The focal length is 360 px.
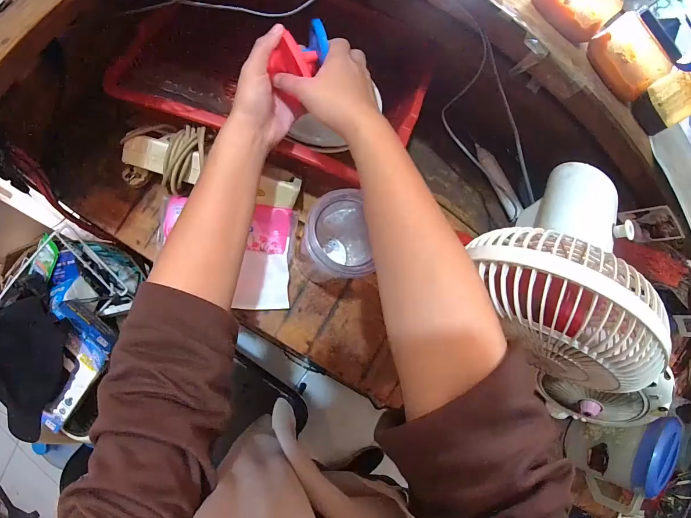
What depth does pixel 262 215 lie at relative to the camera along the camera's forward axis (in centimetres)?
41.2

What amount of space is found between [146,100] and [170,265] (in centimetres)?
23.4

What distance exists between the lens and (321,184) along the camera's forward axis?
482 millimetres

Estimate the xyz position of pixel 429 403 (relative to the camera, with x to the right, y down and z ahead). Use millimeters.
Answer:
(54, 86, 203)

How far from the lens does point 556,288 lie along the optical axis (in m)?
0.248

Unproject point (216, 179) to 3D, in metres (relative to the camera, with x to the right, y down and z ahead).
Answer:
(-0.104, -0.068, 0.278)

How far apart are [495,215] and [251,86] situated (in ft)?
1.436

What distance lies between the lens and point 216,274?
0.889ft

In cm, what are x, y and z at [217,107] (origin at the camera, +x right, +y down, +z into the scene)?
(-13.8, -17.8, 36.7)

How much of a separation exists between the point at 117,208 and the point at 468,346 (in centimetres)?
44.8

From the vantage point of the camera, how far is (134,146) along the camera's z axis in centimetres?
36.3

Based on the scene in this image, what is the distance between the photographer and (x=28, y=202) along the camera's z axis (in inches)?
22.71

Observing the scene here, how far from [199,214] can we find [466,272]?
8.11 inches

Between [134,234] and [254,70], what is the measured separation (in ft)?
0.889

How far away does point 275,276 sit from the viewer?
1.394ft

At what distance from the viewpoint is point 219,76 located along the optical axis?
14.71 inches

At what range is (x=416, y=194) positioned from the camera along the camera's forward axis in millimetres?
244
